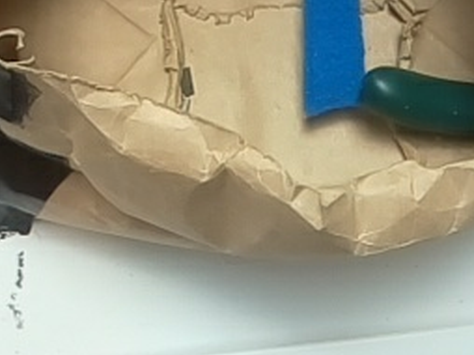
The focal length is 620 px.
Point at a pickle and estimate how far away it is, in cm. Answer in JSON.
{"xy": [439, 101], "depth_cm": 27.1}
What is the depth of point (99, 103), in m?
0.18
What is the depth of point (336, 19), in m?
0.28
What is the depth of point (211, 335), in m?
0.29
